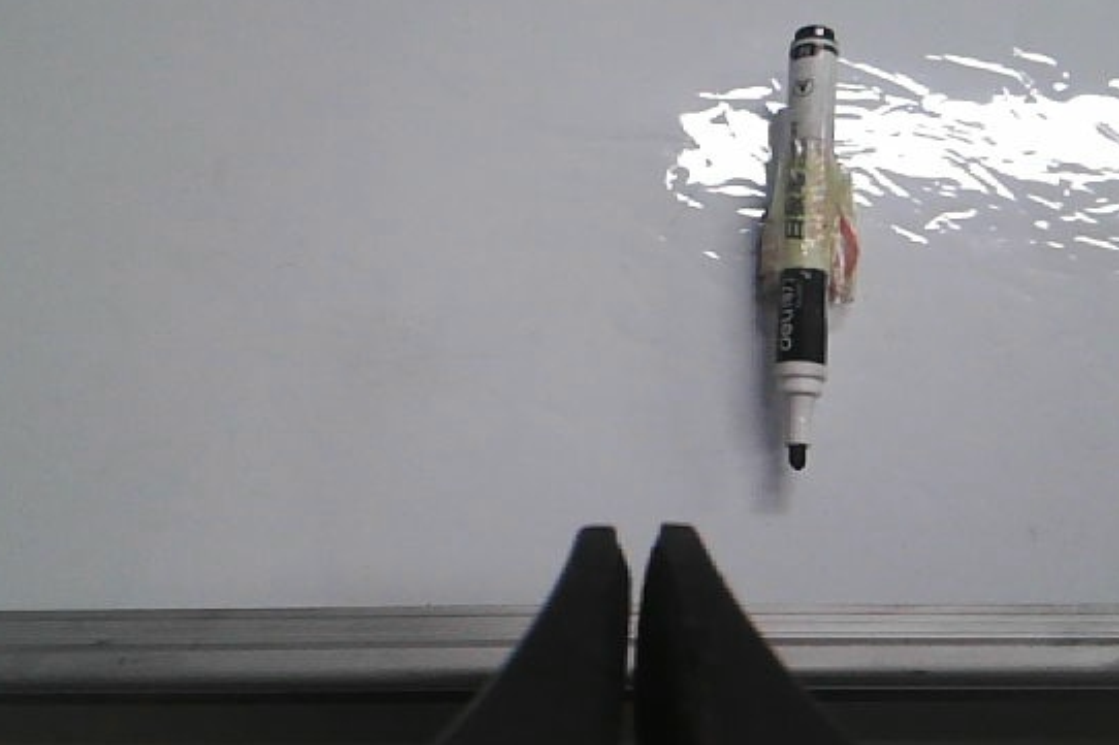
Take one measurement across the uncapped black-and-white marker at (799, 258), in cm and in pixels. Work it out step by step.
Physical size ≈ 13.5 cm
Edges: (793, 467), (807, 25)
Size in the image = √((807 − 793)² + (467 − 25)²) = 442 px
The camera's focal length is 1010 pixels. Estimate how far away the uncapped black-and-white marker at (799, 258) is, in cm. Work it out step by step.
Depth = focal length × physical size ÷ size in the image = 1010 × 13.5 ÷ 442 = 30.8 cm
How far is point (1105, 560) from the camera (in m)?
0.296
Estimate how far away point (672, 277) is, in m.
0.318
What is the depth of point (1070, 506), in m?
0.301
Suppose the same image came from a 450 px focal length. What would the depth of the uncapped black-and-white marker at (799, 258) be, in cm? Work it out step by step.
Depth = focal length × physical size ÷ size in the image = 450 × 13.5 ÷ 442 = 13.7 cm
